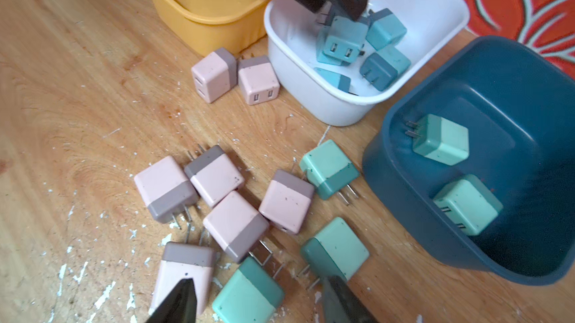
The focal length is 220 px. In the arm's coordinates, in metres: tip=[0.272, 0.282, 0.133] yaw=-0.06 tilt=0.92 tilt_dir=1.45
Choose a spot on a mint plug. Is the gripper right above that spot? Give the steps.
Mint plug: at (246, 300)
Going straight down, the gripper lands at: (249, 283)
Offset right in the picture ≈ -0.001 m
Offset up in the picture ≈ -0.011 m
Picture right, in the arm's axes = (cos(yaw), sin(yaw)) = (cos(-0.06), sin(-0.06)) = (0.998, -0.060)
Picture up, in the arm's axes = (-sin(yaw), cos(yaw)) = (0.060, 0.998)
Move = offset right · picture right + offset up · picture up = -0.001 · (0.998, -0.060) + (-0.011) · (0.060, 0.998) = (-0.002, -0.011) m
Target = tip + move = (0.272, 0.282) + (-0.002, -0.011) = (0.270, 0.271) m
Length of the move = √((-0.002)² + (-0.011)²) = 0.011 m
Lined up (within 0.02 m)? 0.011 < 0.02, so yes
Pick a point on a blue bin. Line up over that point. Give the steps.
Blue bin: at (396, 180)
Going straight down, the gripper lands at: (249, 283)
Offset right in the picture ≈ 0.121 m
Offset up in the picture ≈ 0.074 m
Picture right, in the arm's axes = (cos(yaw), sin(yaw)) = (cos(-0.06), sin(-0.06)) = (0.998, -0.060)
Picture up, in the arm's axes = (-sin(yaw), cos(yaw)) = (0.060, 0.998)
Move = offset right · picture right + offset up · picture up = 0.121 · (0.998, -0.060) + 0.074 · (0.060, 0.998) = (0.125, 0.067) m
Target = tip + move = (0.272, 0.282) + (0.125, 0.067) = (0.397, 0.349) m
Length of the move = √(0.125² + 0.067²) = 0.142 m
Lined up before moving (within 0.02 m)? 0.142 ≥ 0.02, so no
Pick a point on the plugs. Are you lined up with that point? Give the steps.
Plugs: at (233, 223)
Going straight down, the gripper lands at: (249, 283)
Offset right in the picture ≈ -0.015 m
Offset up in the picture ≈ 0.042 m
Picture right, in the arm's axes = (cos(yaw), sin(yaw)) = (cos(-0.06), sin(-0.06)) = (0.998, -0.060)
Picture up, in the arm's axes = (-sin(yaw), cos(yaw)) = (0.060, 0.998)
Move = offset right · picture right + offset up · picture up = -0.015 · (0.998, -0.060) + 0.042 · (0.060, 0.998) = (-0.012, 0.043) m
Target = tip + move = (0.272, 0.282) + (-0.012, 0.043) = (0.260, 0.325) m
Length of the move = √((-0.012)² + 0.043²) = 0.045 m
Lined up (within 0.02 m)? 0.045 ≥ 0.02, so no
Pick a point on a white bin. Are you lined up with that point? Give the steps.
White bin: at (310, 80)
Going straight down, the gripper lands at: (249, 283)
Offset right in the picture ≈ 0.055 m
Offset up in the picture ≈ 0.172 m
Picture right, in the arm's axes = (cos(yaw), sin(yaw)) = (cos(-0.06), sin(-0.06)) = (0.998, -0.060)
Picture up, in the arm's axes = (-sin(yaw), cos(yaw)) = (0.060, 0.998)
Move = offset right · picture right + offset up · picture up = 0.055 · (0.998, -0.060) + 0.172 · (0.060, 0.998) = (0.065, 0.168) m
Target = tip + move = (0.272, 0.282) + (0.065, 0.168) = (0.337, 0.450) m
Length of the move = √(0.065² + 0.168²) = 0.180 m
Lined up (within 0.02 m)? 0.180 ≥ 0.02, so no
